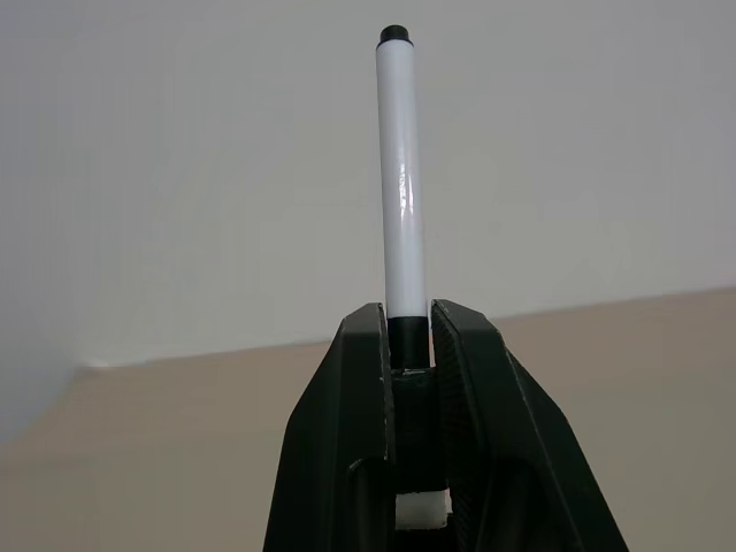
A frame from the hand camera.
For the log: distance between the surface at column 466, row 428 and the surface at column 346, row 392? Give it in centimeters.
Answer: 1.8 cm
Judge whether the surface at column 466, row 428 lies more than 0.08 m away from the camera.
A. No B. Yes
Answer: A. No
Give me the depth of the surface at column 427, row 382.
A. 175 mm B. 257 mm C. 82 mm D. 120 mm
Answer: C. 82 mm
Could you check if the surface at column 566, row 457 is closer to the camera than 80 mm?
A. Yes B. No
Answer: A. Yes
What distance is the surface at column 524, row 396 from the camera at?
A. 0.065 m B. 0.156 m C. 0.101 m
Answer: A. 0.065 m
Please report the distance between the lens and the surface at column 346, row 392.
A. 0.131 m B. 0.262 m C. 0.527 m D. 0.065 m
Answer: D. 0.065 m
